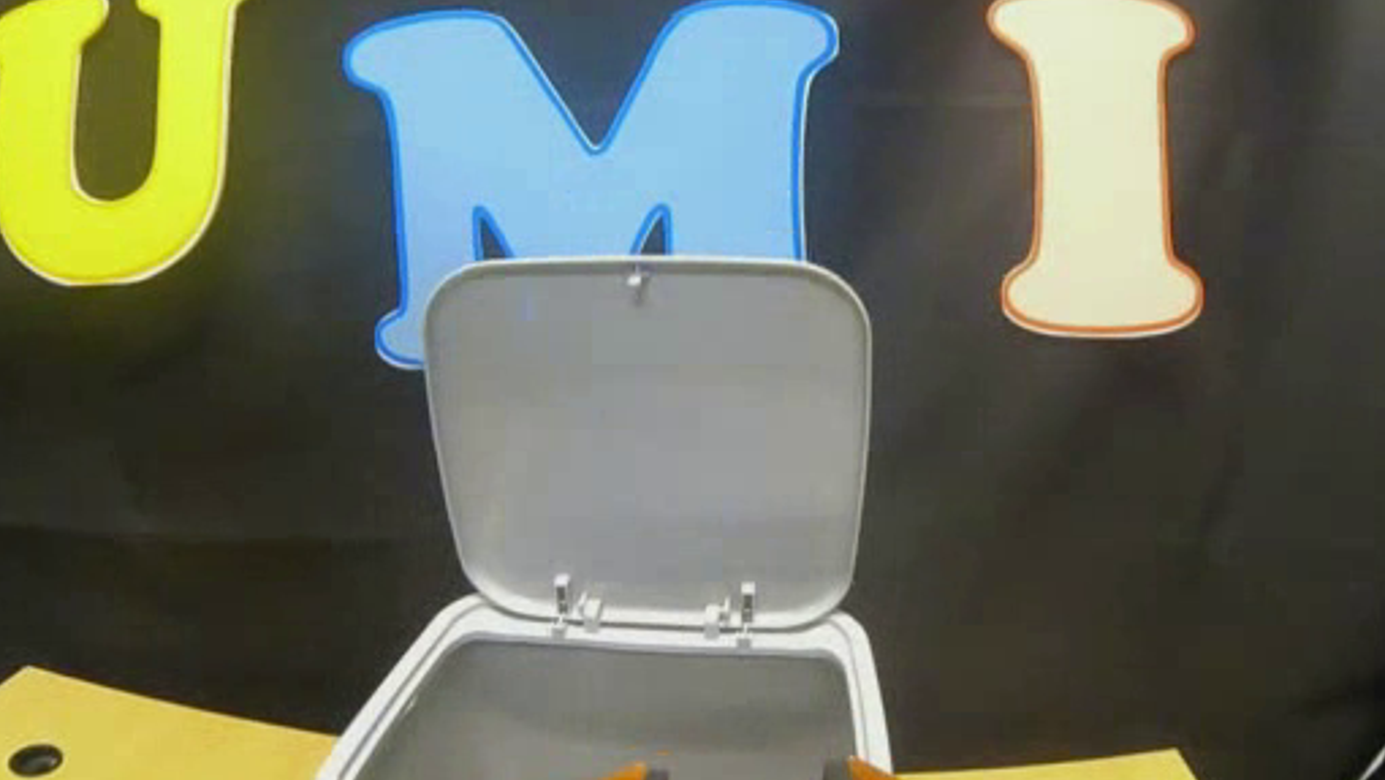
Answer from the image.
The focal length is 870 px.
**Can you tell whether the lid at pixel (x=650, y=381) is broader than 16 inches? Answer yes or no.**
No.

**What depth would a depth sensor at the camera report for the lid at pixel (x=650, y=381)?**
~14 inches.

